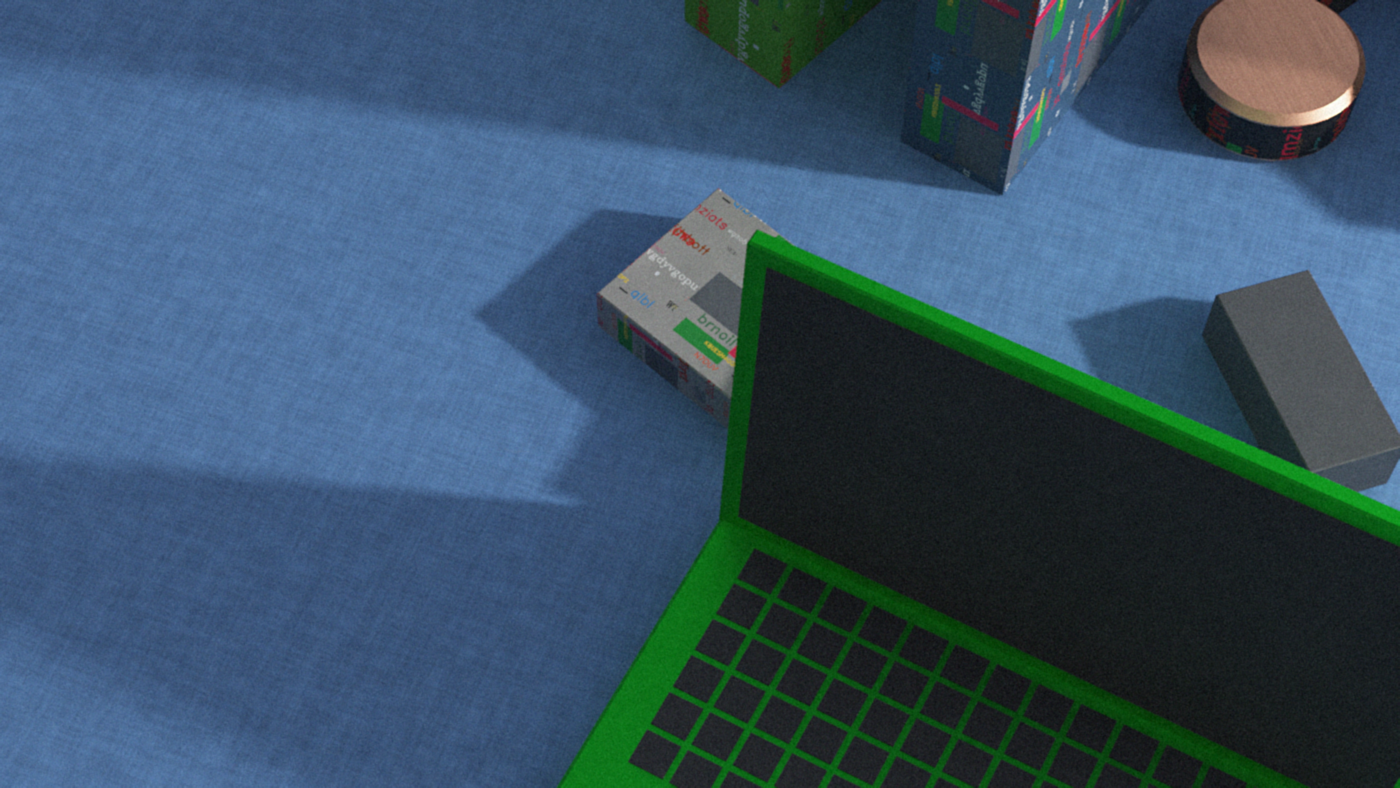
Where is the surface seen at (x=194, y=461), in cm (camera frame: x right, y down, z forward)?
(-22.5, 3.0, 102.9)

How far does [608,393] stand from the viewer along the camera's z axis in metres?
1.049

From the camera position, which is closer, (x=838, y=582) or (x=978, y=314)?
(x=838, y=582)

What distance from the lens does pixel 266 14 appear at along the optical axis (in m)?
1.165

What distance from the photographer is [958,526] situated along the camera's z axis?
917 millimetres

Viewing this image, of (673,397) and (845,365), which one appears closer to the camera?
(845,365)

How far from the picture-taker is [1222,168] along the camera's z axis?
1117mm

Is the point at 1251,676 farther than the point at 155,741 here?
No

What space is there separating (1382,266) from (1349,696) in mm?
286

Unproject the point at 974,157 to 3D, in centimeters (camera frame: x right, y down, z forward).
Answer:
(13.0, -11.2, 109.7)

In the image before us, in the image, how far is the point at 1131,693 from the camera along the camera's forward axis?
3.093 ft

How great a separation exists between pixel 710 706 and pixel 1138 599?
7.20 inches

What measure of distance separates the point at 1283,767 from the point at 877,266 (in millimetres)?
302

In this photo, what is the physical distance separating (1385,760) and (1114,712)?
11.3 centimetres

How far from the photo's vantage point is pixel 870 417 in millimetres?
894

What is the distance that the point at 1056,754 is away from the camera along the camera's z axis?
0.944 m

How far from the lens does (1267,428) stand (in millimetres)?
1020
